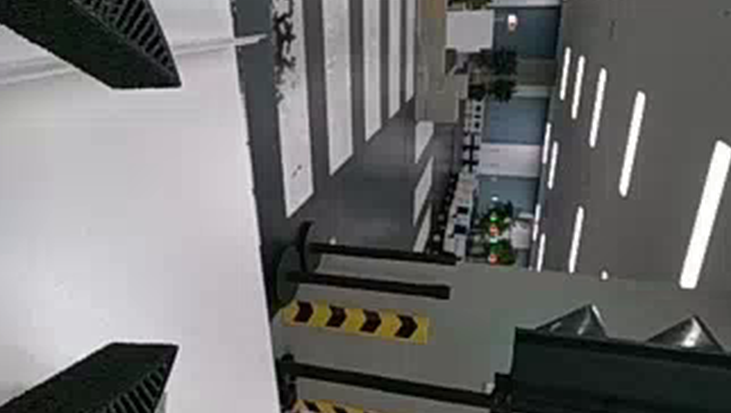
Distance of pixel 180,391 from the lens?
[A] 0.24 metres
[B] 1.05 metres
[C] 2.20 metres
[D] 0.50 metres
D
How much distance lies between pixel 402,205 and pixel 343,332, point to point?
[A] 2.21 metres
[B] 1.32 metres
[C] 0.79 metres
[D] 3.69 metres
D
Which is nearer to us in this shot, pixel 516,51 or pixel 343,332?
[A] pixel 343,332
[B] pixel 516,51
A
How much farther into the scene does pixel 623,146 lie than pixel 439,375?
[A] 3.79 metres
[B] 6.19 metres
A
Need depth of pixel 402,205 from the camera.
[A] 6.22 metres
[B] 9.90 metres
A
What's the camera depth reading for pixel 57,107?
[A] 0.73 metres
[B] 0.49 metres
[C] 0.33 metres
C
